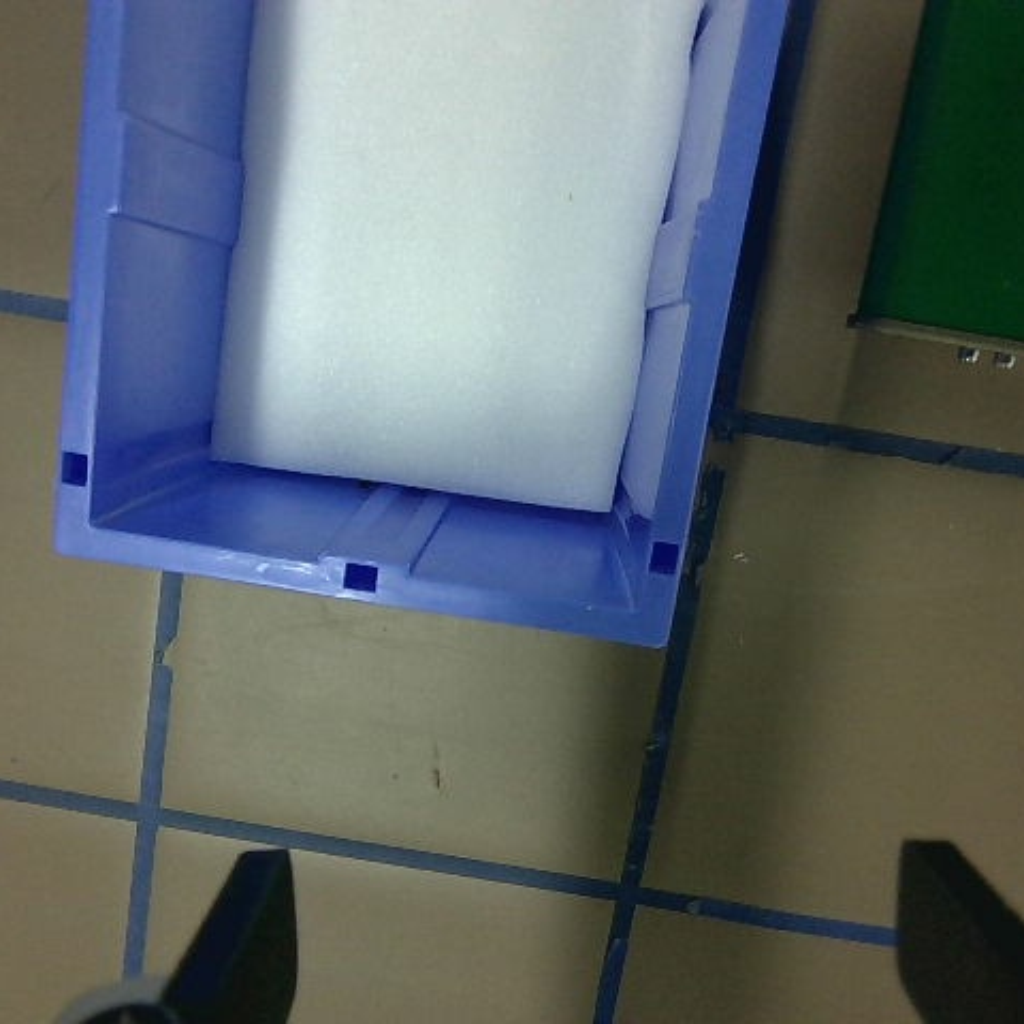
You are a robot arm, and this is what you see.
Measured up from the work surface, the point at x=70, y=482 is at 0.137 meters.
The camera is 0.442 meters above the work surface.
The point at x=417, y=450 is 0.032 meters above the work surface.
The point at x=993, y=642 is 0.000 meters above the work surface.
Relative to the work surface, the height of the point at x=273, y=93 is 0.032 meters.
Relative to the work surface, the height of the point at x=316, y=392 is 0.033 meters.
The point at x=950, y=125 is 0.069 meters above the work surface.
